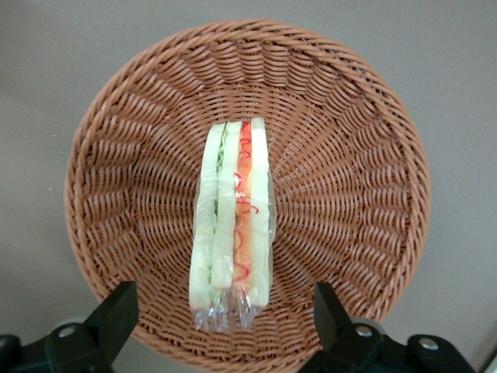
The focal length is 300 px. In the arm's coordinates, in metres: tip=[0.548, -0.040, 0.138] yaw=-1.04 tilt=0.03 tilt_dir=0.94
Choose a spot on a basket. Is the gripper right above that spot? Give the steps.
Basket: pixel (349, 141)
Going straight down, the gripper lands at: (229, 278)
Error right in the image: about 0.103 m
Error up in the image: about 0.080 m
Image right, in the arm's axes = (cos(yaw), sin(yaw)) = (cos(-1.04), sin(-1.04)) = (0.506, -0.862)
Image up, in the arm's axes = (-sin(yaw), cos(yaw)) = (0.862, 0.506)
Move = error right * image right + error up * image up = 0.103 * (0.506, -0.862) + 0.080 * (0.862, 0.506) = (0.121, -0.048) m
New position = tip + move = (0.548, -0.040) + (0.121, -0.048) = (0.669, -0.088) m
Length of the move = sqrt(0.121^2 + (-0.048)^2) = 0.130 m
Lined up (within 0.02 m)? 0.130 >= 0.02, so no
